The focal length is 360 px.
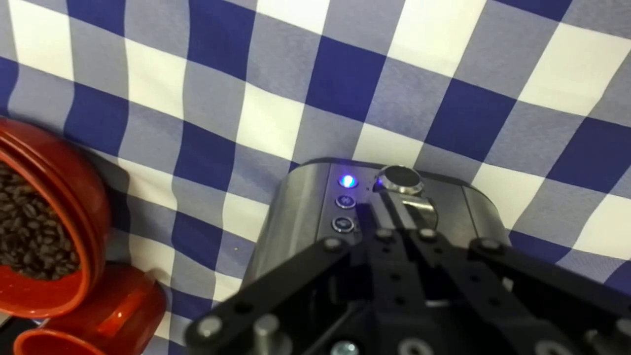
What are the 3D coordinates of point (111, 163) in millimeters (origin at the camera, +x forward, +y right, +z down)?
(276, -156, -11)

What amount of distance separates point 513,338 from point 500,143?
17.2 cm

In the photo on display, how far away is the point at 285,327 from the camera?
0.095 metres

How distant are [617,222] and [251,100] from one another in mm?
249

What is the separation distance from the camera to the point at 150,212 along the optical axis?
29.4 cm

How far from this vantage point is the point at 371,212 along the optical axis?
0.509 ft

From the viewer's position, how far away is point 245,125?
0.243 metres

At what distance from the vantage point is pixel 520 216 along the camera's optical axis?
242 millimetres

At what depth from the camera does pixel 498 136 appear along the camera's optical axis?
21.9 cm

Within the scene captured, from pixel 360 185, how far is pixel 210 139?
0.116 metres

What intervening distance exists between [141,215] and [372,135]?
199 millimetres

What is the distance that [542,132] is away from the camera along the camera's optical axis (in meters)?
0.214

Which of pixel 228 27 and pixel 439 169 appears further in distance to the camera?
pixel 439 169

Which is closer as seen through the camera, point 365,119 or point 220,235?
point 365,119

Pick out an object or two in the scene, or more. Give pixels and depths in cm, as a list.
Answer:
- round knob (401,178): 18.2 cm

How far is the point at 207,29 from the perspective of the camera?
21.6 cm

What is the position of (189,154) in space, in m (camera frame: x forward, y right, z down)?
(0.260, -0.091, -0.017)

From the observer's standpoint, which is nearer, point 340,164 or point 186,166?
point 340,164
